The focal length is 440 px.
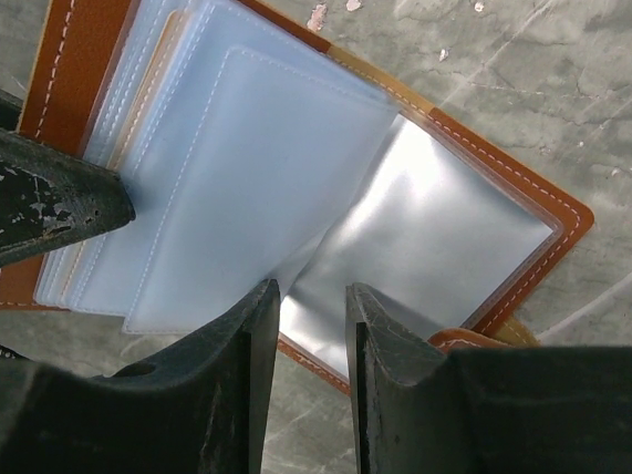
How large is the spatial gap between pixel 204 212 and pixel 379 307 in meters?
0.052

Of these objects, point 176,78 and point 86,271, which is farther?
point 86,271

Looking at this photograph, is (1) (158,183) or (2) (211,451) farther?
(1) (158,183)

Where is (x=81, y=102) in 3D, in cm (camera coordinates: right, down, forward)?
(-5.0, -2.9, 9.4)

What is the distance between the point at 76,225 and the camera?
0.330 ft

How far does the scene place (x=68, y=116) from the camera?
3.74 inches

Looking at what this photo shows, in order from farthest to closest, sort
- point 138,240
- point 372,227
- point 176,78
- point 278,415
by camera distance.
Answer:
1. point 278,415
2. point 372,227
3. point 138,240
4. point 176,78

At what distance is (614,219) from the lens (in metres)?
0.126

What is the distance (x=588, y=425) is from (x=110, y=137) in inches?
4.01

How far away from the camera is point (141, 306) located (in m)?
0.128

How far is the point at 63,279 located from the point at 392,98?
0.104 m

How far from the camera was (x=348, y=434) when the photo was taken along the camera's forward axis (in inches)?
6.95

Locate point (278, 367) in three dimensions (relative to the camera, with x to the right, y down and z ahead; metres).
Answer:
(-0.015, 0.052, 0.175)

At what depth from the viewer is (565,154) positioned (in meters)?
0.125

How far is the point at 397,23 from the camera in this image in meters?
0.126

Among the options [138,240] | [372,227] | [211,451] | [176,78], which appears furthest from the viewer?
[372,227]

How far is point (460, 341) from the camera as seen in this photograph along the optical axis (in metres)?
0.120

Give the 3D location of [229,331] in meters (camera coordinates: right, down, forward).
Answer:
(-0.020, 0.022, 0.100)

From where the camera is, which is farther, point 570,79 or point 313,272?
point 313,272

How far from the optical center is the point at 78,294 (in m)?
0.120

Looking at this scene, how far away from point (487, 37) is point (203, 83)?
3.18 inches
